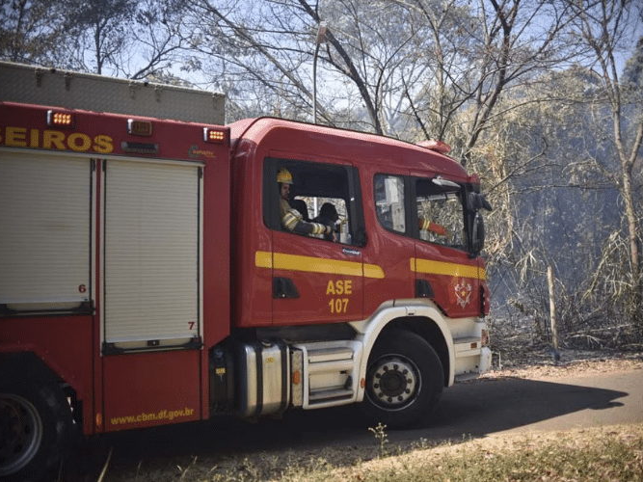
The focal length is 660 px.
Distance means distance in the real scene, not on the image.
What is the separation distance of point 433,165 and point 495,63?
19.1ft

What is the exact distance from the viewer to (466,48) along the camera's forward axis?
515 inches

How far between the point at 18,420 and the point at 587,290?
10585 mm

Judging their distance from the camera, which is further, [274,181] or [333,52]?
[333,52]

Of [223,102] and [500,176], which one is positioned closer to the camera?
[223,102]

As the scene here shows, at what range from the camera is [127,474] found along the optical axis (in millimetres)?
5523

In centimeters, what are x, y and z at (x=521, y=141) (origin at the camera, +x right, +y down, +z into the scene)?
(525, -262, 1726)

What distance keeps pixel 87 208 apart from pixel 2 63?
1.33 m

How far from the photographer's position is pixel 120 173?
5525 millimetres

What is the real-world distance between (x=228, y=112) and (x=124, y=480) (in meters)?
11.5

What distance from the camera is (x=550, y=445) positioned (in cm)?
570

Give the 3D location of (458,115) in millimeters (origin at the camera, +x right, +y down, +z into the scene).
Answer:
(3235, -2973, 15547)

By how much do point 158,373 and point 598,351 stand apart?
9.54 m

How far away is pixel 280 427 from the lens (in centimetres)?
742

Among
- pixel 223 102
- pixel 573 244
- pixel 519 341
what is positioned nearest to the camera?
pixel 223 102

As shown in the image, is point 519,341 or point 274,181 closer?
point 274,181

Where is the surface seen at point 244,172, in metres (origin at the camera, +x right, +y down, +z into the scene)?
(-0.73, -0.65, 6.28)

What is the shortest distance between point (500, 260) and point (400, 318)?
253 inches

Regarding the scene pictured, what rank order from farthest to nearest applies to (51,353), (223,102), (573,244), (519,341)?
(573,244)
(519,341)
(223,102)
(51,353)

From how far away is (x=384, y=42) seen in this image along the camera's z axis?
48.0 feet

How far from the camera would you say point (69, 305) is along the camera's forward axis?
5.24 m

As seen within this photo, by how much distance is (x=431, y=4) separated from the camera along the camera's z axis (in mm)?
13898

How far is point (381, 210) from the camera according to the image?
7.04 meters
